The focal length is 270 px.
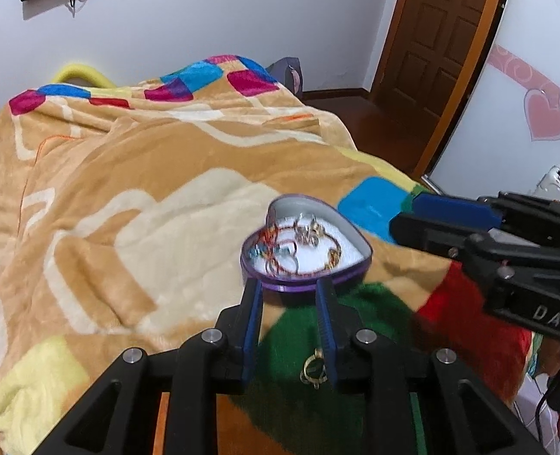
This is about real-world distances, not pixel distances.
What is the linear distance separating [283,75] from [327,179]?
47.76 inches

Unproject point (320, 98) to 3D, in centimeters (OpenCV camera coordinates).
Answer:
(30.7, -99.5, 186.1)

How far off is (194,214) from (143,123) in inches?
6.46

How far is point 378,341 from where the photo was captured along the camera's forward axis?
7.4 centimetres

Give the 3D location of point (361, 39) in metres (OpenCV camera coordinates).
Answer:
(0.599, -1.414, 1.566)

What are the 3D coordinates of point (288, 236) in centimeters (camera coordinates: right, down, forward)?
(0.7, 0.8, 22.4)

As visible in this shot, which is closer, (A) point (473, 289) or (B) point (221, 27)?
(A) point (473, 289)

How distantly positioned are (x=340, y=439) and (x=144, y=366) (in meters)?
0.14

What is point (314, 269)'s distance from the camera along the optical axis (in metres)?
0.20

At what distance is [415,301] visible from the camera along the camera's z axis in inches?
7.96

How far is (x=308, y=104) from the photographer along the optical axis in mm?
1756

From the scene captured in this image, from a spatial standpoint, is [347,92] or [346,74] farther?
[347,92]

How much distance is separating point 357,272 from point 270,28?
5.092 feet

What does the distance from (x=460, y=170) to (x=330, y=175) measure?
1.06 meters

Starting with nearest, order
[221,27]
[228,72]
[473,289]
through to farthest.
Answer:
1. [473,289]
2. [228,72]
3. [221,27]

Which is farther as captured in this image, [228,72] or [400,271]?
[228,72]

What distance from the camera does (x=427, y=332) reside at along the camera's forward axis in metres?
0.18

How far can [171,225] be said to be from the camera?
241mm

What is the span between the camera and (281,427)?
0.426 feet

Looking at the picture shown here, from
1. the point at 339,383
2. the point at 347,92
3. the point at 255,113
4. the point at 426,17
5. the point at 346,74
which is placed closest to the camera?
the point at 339,383

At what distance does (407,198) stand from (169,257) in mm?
277

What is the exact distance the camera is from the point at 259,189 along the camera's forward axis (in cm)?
28.7

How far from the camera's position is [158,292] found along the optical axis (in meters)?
0.20
